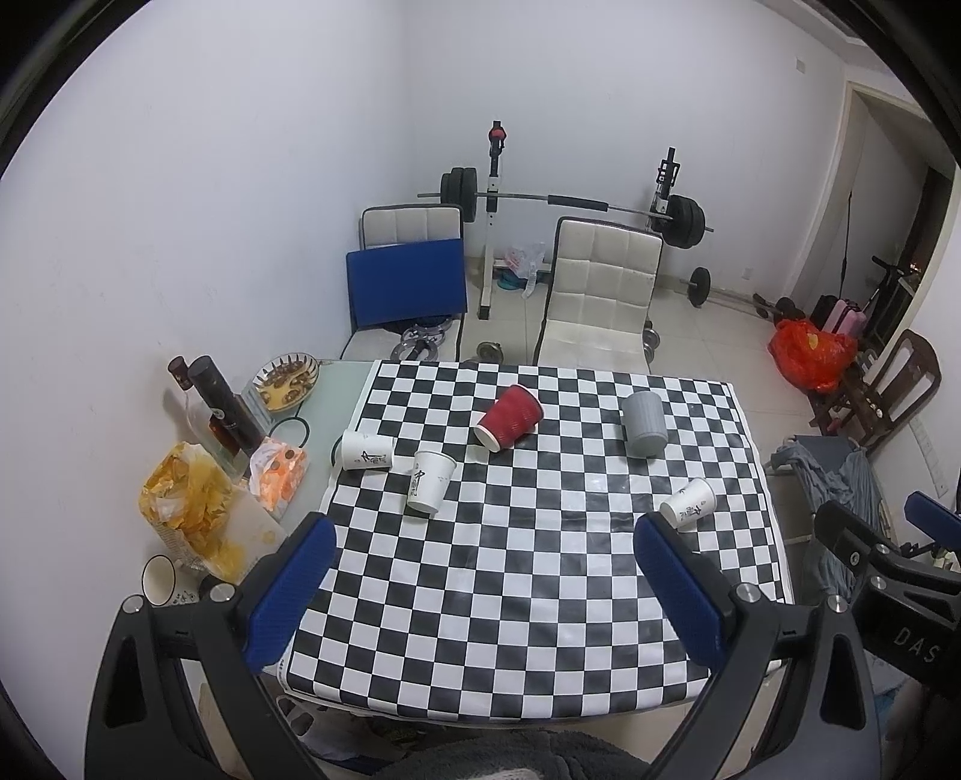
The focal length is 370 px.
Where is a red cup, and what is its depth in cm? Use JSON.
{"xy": [509, 416], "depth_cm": 66.8}
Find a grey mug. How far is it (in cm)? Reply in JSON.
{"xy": [644, 423], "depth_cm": 65.1}
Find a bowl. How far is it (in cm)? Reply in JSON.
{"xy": [285, 384], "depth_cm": 79.2}
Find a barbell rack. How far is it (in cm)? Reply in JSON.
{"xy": [571, 203], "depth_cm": 179.4}
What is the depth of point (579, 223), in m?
1.192
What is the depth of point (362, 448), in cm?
62.7
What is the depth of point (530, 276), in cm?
234.6
